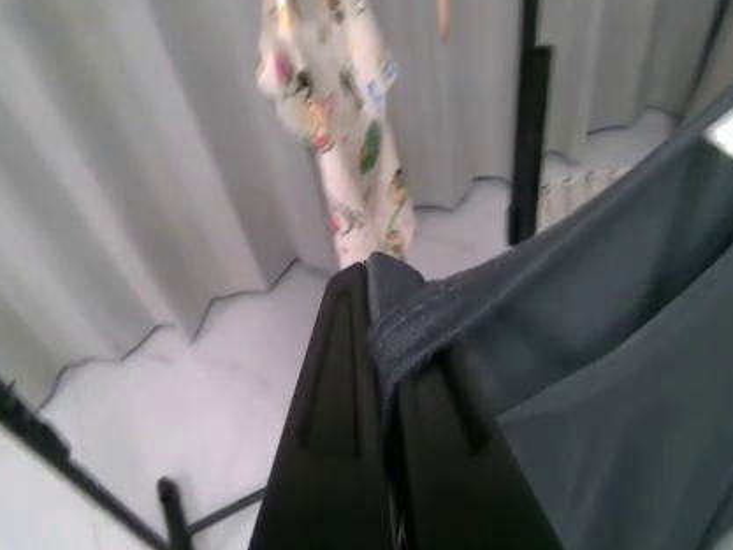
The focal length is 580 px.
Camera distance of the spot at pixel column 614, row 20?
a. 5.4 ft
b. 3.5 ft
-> a
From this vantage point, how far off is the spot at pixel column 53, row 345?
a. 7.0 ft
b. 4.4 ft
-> b
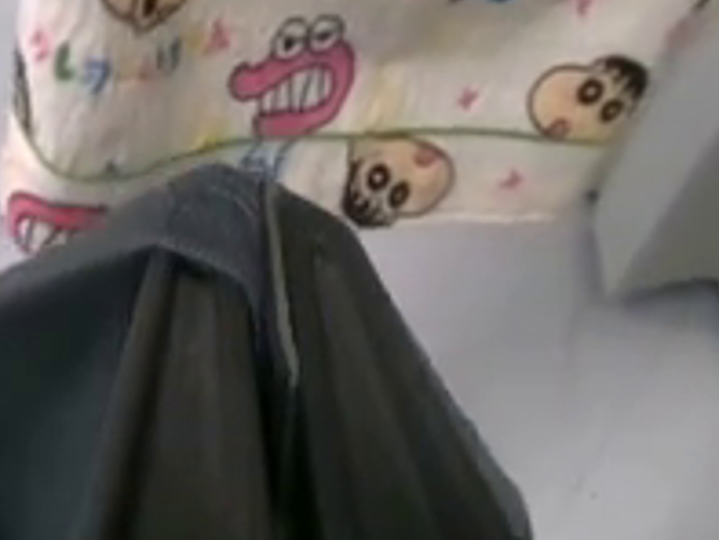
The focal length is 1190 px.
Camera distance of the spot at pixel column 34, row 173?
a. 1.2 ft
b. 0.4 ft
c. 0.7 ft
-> a
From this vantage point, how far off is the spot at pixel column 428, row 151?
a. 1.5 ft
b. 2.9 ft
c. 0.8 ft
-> a
